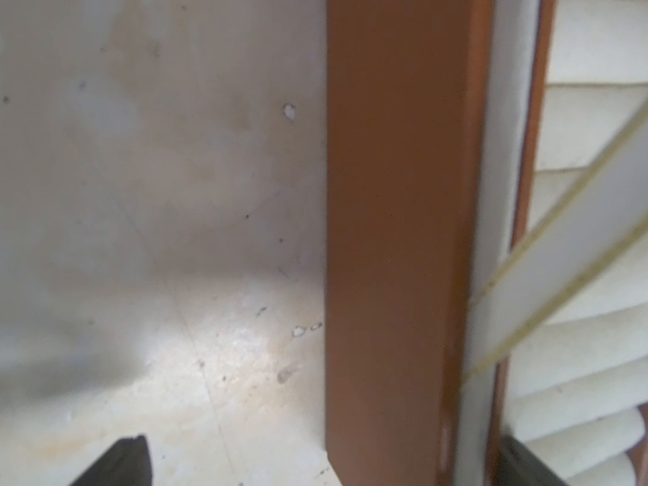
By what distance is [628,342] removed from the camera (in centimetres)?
10.1

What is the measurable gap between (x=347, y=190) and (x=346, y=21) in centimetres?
3.8

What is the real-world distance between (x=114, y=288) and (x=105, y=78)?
0.047 m

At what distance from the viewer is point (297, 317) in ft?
0.409

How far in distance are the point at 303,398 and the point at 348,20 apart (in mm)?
105

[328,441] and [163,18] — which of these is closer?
[163,18]

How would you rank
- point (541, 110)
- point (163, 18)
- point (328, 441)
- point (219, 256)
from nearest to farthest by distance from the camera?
1. point (541, 110)
2. point (163, 18)
3. point (219, 256)
4. point (328, 441)

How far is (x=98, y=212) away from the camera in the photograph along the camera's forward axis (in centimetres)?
9.3

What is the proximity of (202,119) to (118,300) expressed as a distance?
4.8cm

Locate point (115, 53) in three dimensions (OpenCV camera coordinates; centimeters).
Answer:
(-4.7, -4.0, 8.6)

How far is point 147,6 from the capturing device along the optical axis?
8.6 cm

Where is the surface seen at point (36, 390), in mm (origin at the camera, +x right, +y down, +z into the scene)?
(-71, 34, 97)

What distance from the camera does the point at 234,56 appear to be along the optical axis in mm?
96

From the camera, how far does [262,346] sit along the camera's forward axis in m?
0.122

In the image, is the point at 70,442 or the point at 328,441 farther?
the point at 328,441

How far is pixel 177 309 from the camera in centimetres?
10.7

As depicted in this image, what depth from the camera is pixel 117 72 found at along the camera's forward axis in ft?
0.284

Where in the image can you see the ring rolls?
(635, 46)
